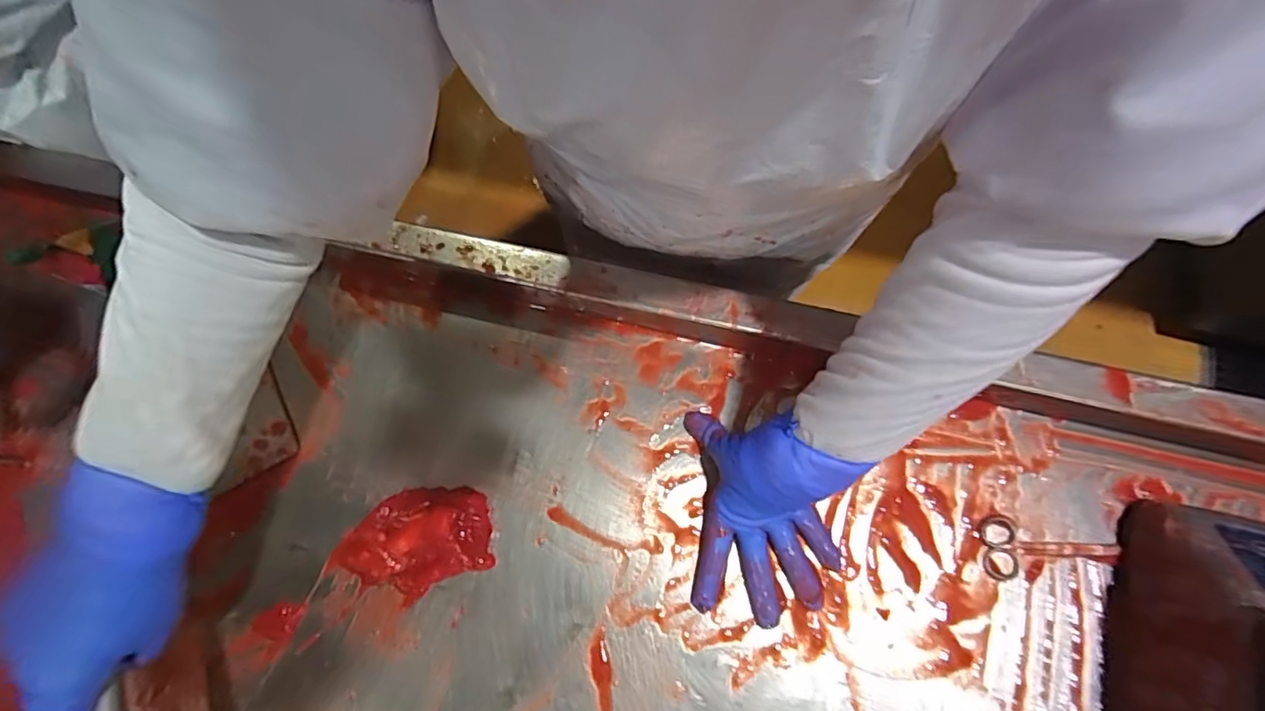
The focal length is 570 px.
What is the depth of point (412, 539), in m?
0.470
